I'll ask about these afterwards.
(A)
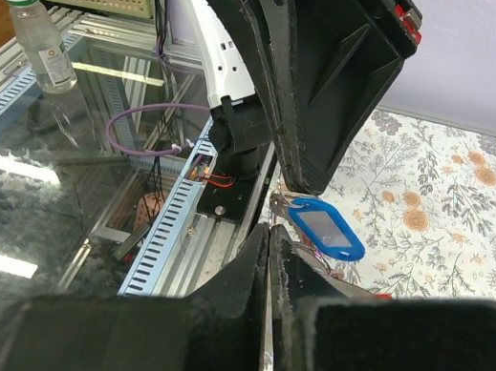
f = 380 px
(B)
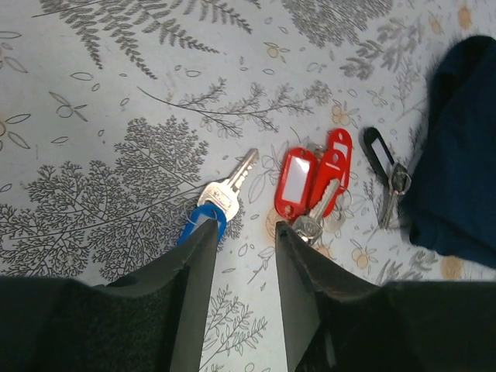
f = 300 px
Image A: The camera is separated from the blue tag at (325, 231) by 6.4 inches.
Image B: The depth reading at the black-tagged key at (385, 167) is 9.2 inches.
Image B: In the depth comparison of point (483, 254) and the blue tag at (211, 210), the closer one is the blue tag at (211, 210).
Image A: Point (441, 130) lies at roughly 27.1 inches from the camera.
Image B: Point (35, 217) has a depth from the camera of 5.8 inches.
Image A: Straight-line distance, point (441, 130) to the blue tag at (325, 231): 25.0 inches.
